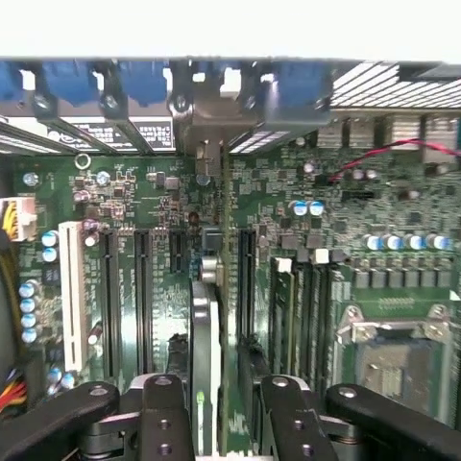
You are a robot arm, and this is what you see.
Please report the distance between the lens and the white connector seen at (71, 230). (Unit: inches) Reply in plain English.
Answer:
Seen from the camera, the white connector seen at (71, 230) lies at a depth of 8 inches.
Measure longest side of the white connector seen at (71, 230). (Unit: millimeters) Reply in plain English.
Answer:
In the real world, the longest dimension of the white connector seen at (71, 230) is about 87 millimeters.
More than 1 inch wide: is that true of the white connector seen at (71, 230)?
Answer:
no
